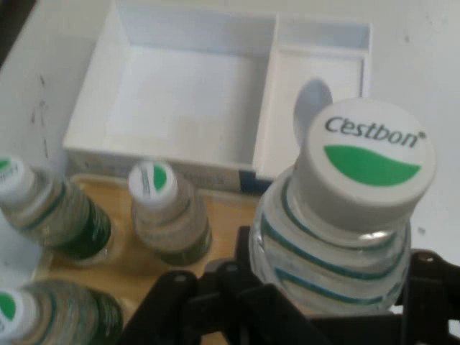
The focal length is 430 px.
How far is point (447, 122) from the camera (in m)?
0.515
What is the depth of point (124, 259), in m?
0.467
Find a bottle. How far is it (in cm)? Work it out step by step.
Location: (42, 205)
Edges: (36, 241), (65, 181)
Size in pixels = √((65 - 36)² + (241 - 181)²) = 67 px
True size ≈ 5.5 cm
Depth = focal length × true size / size in pixels = 430 × 5.5 / 67 = 35.3 cm
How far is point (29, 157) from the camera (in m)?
0.522
